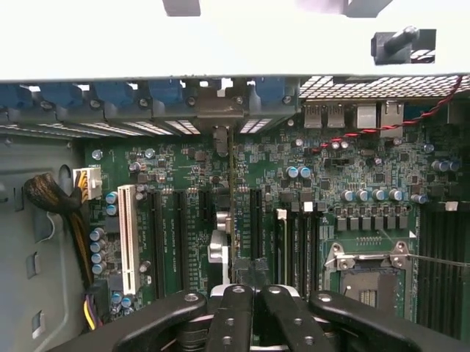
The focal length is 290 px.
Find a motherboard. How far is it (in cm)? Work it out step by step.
Position in the image: (301, 214)
Edge pixels: (90, 212), (421, 214)
Span in the image = √((421 - 90)² + (214 - 212)²) = 331 px
Actual span ≈ 27.5 cm
Distance from the camera = focal length · actual span / span in the image = 290 · 27.5 / 331 = 24.1 cm
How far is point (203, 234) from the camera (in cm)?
23.7
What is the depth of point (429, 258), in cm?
21.6
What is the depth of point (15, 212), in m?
0.163
